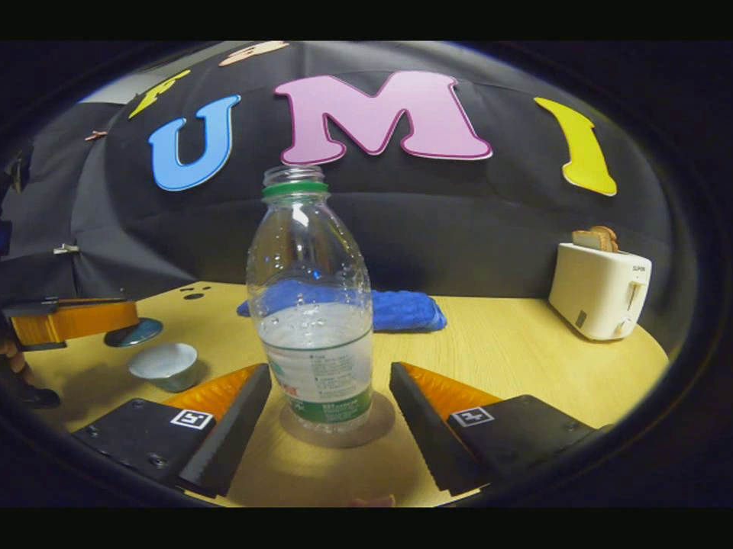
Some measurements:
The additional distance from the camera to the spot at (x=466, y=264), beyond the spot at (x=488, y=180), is 76 millimeters.
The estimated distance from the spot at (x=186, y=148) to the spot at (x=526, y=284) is 943 millimeters.
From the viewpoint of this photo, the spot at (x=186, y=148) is 475 millimeters away.
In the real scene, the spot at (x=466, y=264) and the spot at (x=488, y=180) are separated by 206 millimeters, point to point.
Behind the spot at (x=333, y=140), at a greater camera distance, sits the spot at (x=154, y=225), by 88 millimeters.
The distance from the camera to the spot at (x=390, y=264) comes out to 536 millimeters.
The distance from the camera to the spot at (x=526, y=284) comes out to 501 millimeters.
